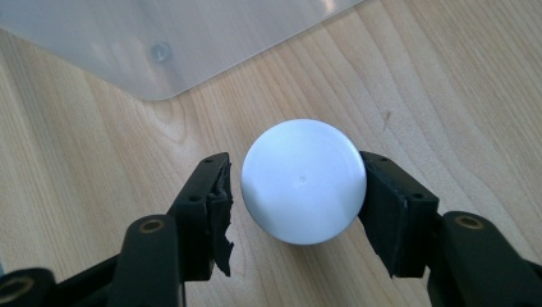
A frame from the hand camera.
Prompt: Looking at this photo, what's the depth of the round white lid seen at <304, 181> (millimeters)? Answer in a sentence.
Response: The round white lid seen at <304, 181> sits 81 mm from the camera.

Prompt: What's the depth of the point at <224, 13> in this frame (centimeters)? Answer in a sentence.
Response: The point at <224, 13> appears at a camera distance of 10.6 cm.

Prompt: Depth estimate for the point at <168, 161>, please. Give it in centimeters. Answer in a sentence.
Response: The camera is separated from the point at <168, 161> by 14.9 cm.

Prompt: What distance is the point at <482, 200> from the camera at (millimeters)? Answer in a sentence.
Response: Measured from the camera, the point at <482, 200> is 133 mm away.

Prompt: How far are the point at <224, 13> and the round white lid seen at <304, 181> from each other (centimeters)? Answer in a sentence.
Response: Going straight from the point at <224, 13> to the round white lid seen at <304, 181> covers 7.2 cm.

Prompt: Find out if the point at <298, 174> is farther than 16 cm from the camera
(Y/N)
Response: N

